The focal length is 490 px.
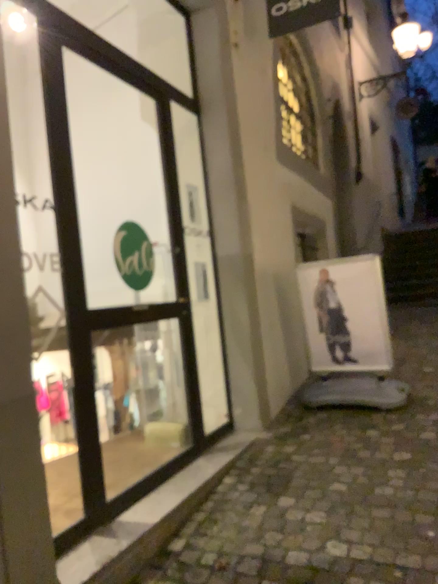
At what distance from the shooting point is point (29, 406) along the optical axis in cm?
162

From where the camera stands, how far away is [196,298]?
3.65 meters

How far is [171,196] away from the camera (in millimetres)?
3232

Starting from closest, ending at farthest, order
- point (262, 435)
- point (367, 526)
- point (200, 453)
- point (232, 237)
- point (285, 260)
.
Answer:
1. point (367, 526)
2. point (200, 453)
3. point (262, 435)
4. point (232, 237)
5. point (285, 260)

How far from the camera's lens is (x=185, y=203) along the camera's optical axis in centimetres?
375

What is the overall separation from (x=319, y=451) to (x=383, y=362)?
1.10 meters

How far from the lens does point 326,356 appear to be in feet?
13.3

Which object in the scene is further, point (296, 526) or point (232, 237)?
point (232, 237)

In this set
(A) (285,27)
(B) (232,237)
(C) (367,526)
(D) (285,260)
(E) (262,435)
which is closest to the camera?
(C) (367,526)

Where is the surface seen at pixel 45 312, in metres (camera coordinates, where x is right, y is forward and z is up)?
(-0.75, 2.13, -0.12)

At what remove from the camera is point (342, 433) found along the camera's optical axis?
129 inches

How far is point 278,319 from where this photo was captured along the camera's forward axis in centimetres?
434

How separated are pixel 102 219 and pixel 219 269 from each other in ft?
5.41

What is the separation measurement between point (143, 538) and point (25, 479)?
787mm

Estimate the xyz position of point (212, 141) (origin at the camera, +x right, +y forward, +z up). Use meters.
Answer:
(-0.04, 3.66, 1.08)

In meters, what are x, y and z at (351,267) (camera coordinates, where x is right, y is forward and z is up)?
(1.02, 3.76, 0.14)

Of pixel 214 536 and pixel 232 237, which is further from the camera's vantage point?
pixel 232 237

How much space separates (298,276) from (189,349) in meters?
1.28

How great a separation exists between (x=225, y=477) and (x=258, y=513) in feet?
1.51

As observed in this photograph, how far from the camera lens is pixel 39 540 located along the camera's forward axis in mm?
1636

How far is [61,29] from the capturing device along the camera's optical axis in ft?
7.87

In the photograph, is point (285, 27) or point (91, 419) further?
point (285, 27)

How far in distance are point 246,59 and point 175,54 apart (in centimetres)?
62
